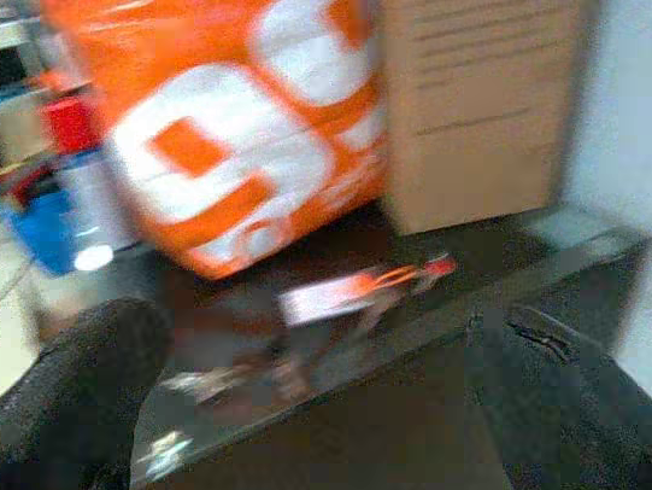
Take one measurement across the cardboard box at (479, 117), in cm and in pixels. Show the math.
Physical size ~ 17.4 cm
Opposite edges: (391, 117), (570, 117)
Size in the image = 570 - 391 = 179 px
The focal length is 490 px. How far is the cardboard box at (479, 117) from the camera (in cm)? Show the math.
Depth = focal length * physical size / size in the image = 490 * 17.4 / 179 = 47.6 cm
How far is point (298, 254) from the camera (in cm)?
54.2
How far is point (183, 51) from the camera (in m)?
0.408
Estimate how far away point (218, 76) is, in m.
0.425
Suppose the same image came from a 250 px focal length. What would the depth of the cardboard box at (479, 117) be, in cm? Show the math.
Depth = focal length * physical size / size in the image = 250 * 17.4 / 179 = 24.3 cm
